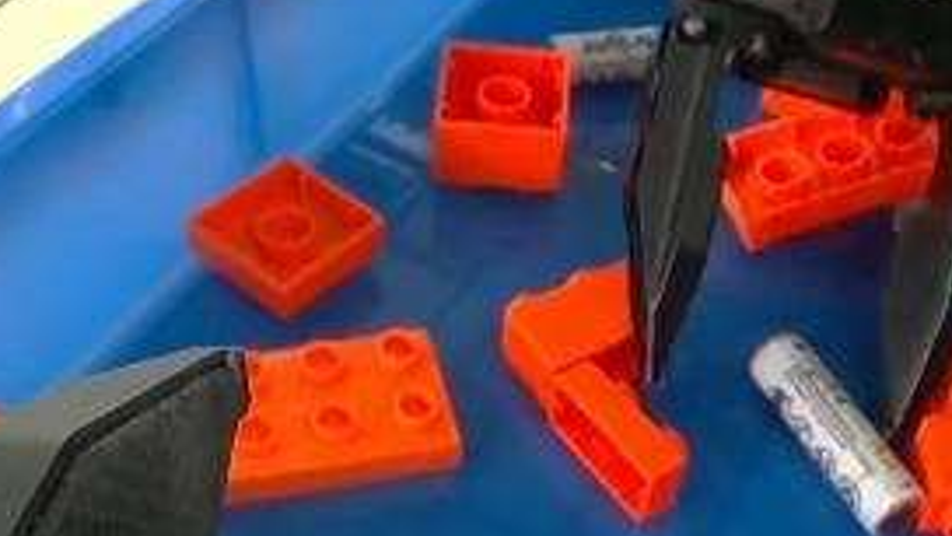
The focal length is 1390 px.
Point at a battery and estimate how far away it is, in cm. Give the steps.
Location: (792, 376)
Endpoints: (766, 341), (900, 520)
Span in pixels = sqrt((900 - 766)**2 + (520 - 341)**2) = 224 px
Physical span ~ 4.6 cm
Distance from the camera = focal length * physical span / span in pixels = 1390 * 4.6 / 224 = 28.5 cm
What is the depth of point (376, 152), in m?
0.327
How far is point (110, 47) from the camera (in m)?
0.254
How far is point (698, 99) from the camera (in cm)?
26.7
